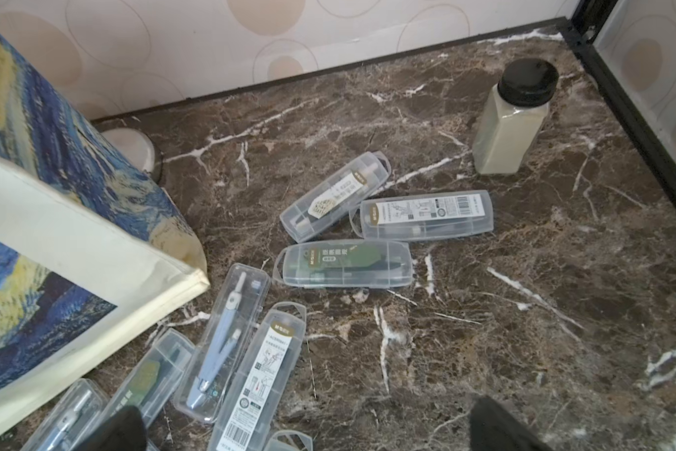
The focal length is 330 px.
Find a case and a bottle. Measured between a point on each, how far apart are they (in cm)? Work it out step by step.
Case: pixel (249, 406), depth ≈ 28.8 cm
Bottle: pixel (516, 104), depth ≈ 28.1 cm
Offset in the image plane ≈ 33.1 cm
Depth offset = 28.8 − 28.1 = 0.7 cm
Straight-line distance = √(offset in the image plane² + depth offset²) = √(33.1² + 0.7²) = 33.1 cm
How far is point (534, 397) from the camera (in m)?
0.268
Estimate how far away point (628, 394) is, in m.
0.258
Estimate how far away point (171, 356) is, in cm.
32.5
